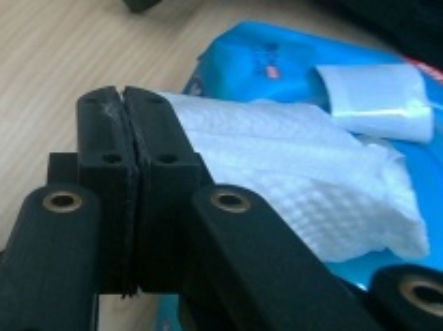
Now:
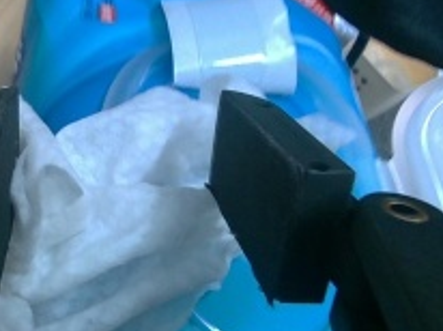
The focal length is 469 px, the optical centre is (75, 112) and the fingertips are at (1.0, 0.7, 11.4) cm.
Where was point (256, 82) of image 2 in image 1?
[398, 131]
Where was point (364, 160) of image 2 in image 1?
out of view
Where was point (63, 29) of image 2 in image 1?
[239, 82]
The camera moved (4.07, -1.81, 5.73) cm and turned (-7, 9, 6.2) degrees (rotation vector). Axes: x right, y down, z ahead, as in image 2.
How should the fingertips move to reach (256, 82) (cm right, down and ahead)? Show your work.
Same point in image 1: (398, 131)
Lens distortion: too large to triangulate
Estimated depth ≈ 13.9 cm
Right of the camera = (x - centre x) × depth / focal length = (256 - 75) × 13.9 / 469 = 5.4 cm
Down from the camera = (y - centre y) × depth / focal length = (82 - 112) × 13.9 / 469 = -0.9 cm
From the fingertips = (right, down, depth) - fingertips = (5.4, -0.9, 13.9) - (1.0, 0.7, 11.4) = (4.4, -1.6, 2.5) cm
Between the fingers? no
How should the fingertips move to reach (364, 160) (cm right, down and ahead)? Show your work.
Same point in image 1: out of view, so can't triangulate
Estimated depth ≈ 13.5 cm
Right of the camera = (x - centre x) × depth / focal length = (364 - 75) × 13.5 / 469 = 8.3 cm
Down from the camera = (y - centre y) × depth / focal length = (160 - 112) × 13.5 / 469 = 1.4 cm
From the fingertips = (right, down, depth) - fingertips = (8.3, 1.4, 13.5) - (1.0, 0.7, 11.4) = (7.3, 0.7, 2.1) cm
Between the fingers? no
